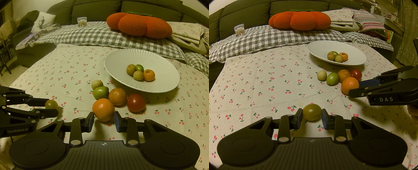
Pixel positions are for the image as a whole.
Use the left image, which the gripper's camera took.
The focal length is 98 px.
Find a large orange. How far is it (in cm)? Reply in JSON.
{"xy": [103, 109], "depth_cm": 15.6}
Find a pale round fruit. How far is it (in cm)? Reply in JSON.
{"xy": [97, 85], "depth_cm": 22.0}
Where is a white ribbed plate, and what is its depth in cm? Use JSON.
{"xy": [163, 62], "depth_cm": 26.2}
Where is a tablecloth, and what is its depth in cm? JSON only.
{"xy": [68, 73], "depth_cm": 29.0}
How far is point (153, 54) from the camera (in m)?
0.29
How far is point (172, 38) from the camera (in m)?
0.42
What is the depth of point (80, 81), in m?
0.26
